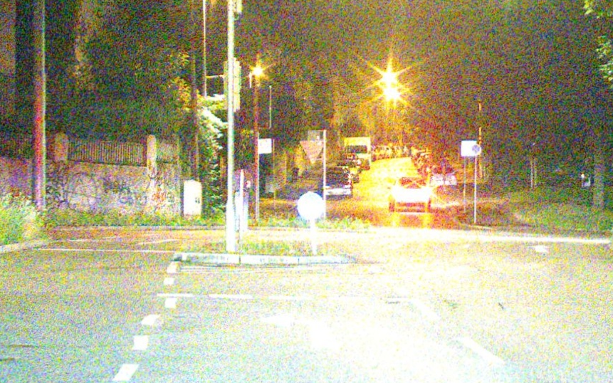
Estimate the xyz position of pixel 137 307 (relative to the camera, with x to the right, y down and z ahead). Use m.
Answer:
(-1.80, 1.23, 26.06)

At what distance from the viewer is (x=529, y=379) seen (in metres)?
18.1

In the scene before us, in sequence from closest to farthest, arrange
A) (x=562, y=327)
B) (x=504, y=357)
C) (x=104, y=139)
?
(x=504, y=357) → (x=562, y=327) → (x=104, y=139)

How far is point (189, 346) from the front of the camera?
20924mm

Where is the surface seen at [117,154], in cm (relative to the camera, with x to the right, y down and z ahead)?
(-551, -107, 7159)

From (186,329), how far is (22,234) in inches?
773

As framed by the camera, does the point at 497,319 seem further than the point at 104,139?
No

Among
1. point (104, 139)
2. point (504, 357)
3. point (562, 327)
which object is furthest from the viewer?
point (104, 139)

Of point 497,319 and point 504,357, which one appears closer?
point 504,357

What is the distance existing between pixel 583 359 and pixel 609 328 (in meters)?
4.41

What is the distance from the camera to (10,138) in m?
68.4

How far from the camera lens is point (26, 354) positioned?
783 inches

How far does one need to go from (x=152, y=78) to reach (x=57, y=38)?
289 inches

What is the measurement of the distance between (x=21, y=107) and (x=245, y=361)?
178 ft

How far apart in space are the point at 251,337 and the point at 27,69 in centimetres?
5203

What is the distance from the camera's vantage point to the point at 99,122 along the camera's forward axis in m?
71.0

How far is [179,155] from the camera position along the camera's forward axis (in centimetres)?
7377

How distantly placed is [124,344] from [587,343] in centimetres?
440

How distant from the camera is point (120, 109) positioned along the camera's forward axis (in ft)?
236

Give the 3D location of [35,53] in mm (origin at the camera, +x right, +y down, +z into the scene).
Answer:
(-8108, -4119, 73437)

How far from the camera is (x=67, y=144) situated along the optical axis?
2713 inches

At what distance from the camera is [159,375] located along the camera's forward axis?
17878mm
